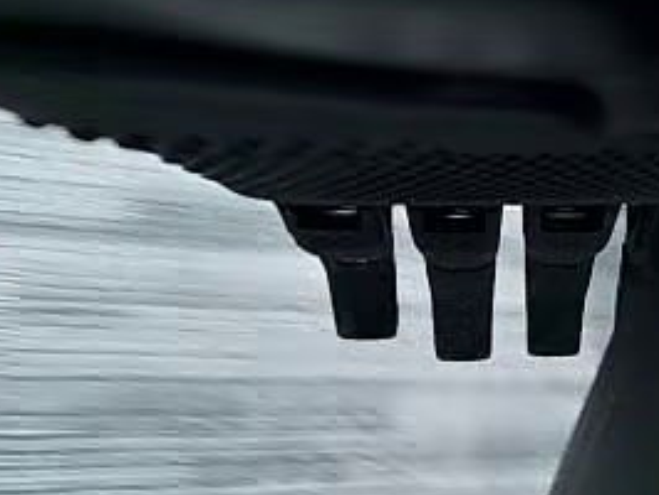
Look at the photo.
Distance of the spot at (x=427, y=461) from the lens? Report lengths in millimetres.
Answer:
Approximately 630 millimetres.
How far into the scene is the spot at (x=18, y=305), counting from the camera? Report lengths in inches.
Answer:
Approximately 25.1 inches.
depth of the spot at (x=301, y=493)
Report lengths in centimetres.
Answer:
Approximately 60.5 centimetres.
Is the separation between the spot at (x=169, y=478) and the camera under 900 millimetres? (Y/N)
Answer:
Y.
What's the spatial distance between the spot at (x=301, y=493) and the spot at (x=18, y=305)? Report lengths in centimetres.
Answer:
Approximately 25.1 centimetres.
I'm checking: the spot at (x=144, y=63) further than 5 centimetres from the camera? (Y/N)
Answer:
Y.
